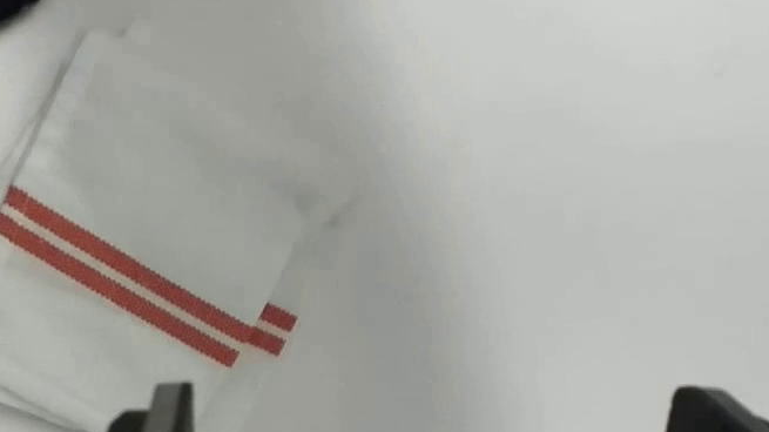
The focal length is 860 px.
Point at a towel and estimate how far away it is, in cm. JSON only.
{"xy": [146, 236], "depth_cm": 44.7}
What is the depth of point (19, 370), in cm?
45.1
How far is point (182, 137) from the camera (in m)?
0.447
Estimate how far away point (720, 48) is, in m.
0.496
